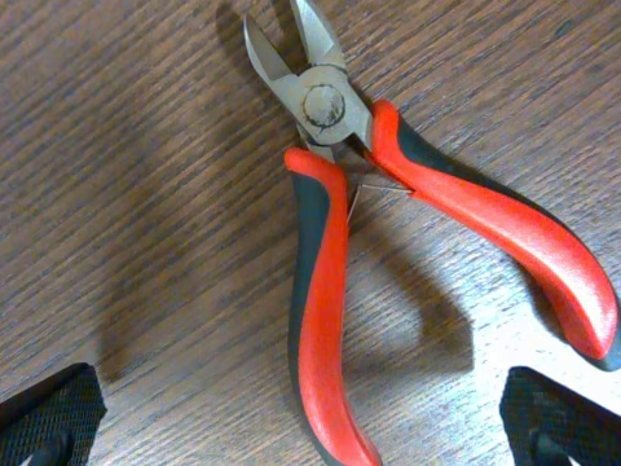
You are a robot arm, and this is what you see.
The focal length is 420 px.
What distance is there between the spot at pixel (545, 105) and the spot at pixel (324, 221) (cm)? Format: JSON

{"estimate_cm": 5.7}

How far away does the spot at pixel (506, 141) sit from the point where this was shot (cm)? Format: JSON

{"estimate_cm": 9.6}

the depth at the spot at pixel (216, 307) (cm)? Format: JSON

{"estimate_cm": 9.9}

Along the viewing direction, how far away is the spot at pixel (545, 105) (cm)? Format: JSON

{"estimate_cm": 9.5}

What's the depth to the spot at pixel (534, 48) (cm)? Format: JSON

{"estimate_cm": 9.3}

